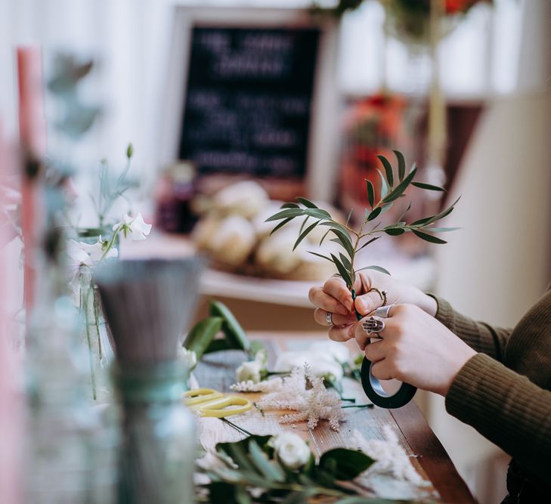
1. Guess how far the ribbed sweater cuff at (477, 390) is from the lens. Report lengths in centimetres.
Roughly 122.4 centimetres.
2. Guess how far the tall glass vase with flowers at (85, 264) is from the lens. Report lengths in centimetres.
Roughly 128.3 centimetres.
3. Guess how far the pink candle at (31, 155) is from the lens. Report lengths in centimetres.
Roughly 98.6 centimetres.
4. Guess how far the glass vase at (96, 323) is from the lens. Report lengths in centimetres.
Roughly 128.4 centimetres.
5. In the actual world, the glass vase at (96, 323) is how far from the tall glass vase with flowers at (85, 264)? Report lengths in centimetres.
Roughly 7.3 centimetres.
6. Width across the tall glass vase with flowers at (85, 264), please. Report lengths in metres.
Roughly 0.098 metres.
